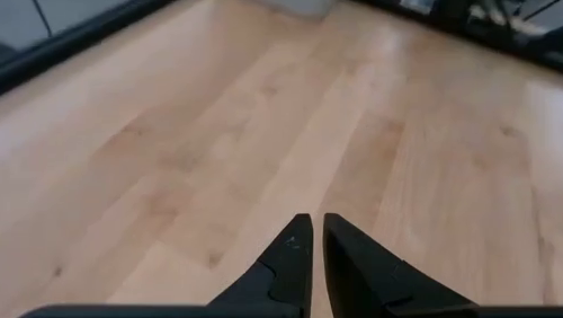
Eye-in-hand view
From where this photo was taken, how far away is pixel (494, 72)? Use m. ~0.521 m
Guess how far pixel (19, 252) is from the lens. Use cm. ~23.2 cm
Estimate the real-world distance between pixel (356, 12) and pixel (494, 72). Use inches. ~8.9 in
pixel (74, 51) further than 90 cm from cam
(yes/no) No
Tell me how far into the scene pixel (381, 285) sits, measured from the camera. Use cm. ~6.4 cm
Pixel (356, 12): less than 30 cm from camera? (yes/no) No
